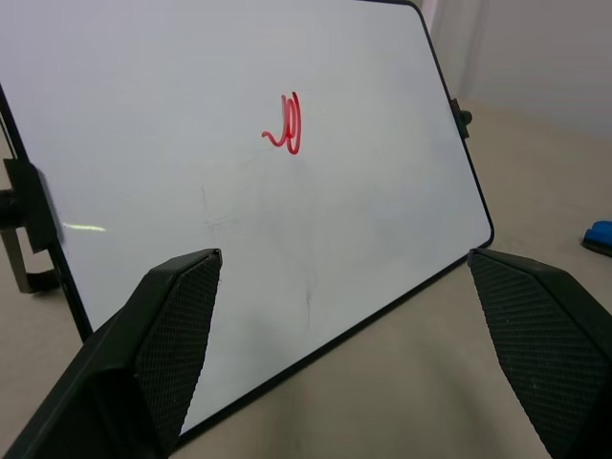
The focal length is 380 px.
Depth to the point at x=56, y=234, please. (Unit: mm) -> Roughly 127 mm.
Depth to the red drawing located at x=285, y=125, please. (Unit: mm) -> Roughly 196 mm.
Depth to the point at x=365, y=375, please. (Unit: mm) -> Roughly 182 mm.
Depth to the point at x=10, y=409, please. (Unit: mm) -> Roughly 138 mm.
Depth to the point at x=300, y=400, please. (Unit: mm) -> Roughly 167 mm.
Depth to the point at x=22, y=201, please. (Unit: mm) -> Roughly 123 mm.
